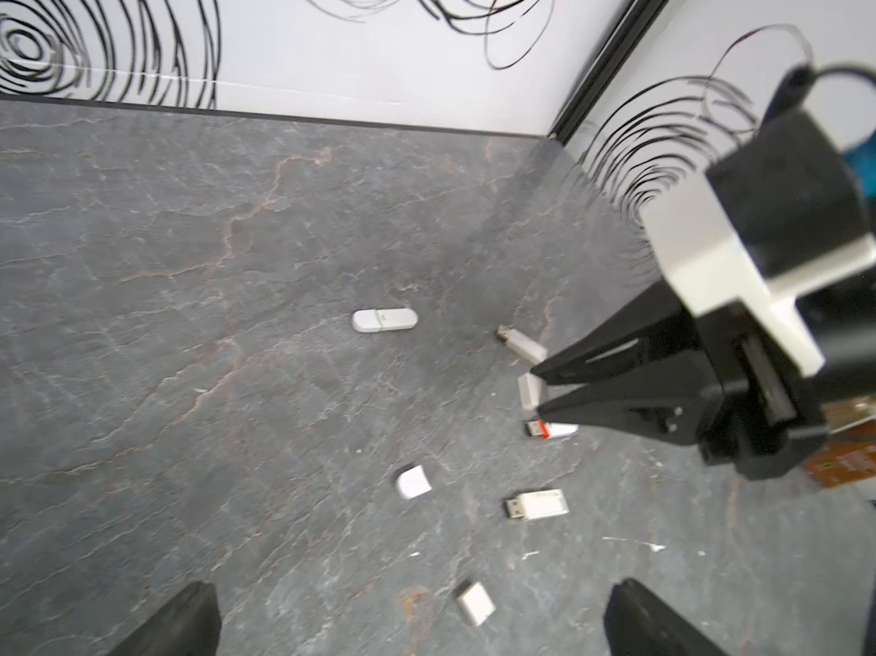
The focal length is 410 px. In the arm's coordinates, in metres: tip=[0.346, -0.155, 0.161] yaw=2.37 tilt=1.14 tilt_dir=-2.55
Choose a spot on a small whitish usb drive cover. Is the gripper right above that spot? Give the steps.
Small whitish usb drive cover: at (371, 320)
Going straight down, the gripper lands at: (286, 644)
Error right in the image ≈ 0.030 m
Error up in the image ≈ 0.210 m
Image right, in the arm's axes = (cos(yaw), sin(yaw)) = (cos(2.37), sin(2.37)) = (-0.717, 0.697)
Image up, in the arm's axes = (-sin(yaw), cos(yaw)) = (-0.697, -0.717)
Move = error right · image right + error up · image up = 0.030 · (-0.717, 0.697) + 0.210 · (-0.697, -0.717) = (-0.168, -0.130) m
New position = tip + move = (0.346, -0.155) + (-0.168, -0.130) = (0.178, -0.285) m
Length of the move = √((-0.168)² + (-0.130)²) = 0.212 m
Lined up (within 0.02 m)? 0.212 ≥ 0.02, so no
